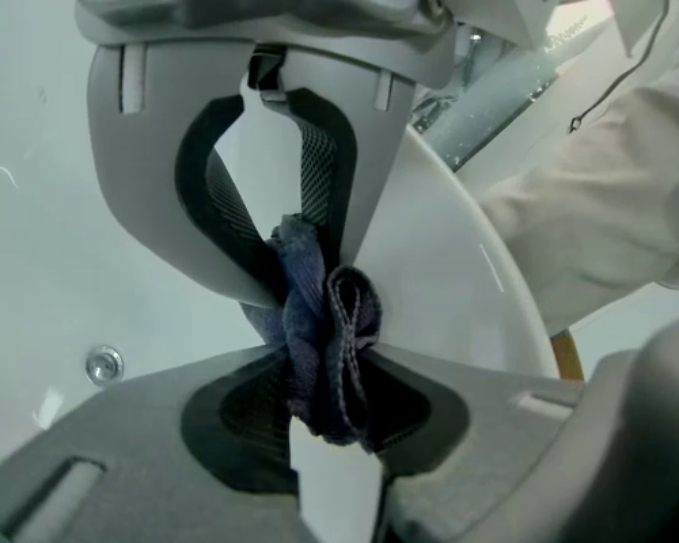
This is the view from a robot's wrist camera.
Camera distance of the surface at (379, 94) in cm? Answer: About 7.1 centimeters.
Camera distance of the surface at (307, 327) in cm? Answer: About 8.2 centimeters.
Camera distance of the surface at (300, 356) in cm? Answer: About 7.6 centimeters.
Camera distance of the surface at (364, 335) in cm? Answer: About 9.3 centimeters.
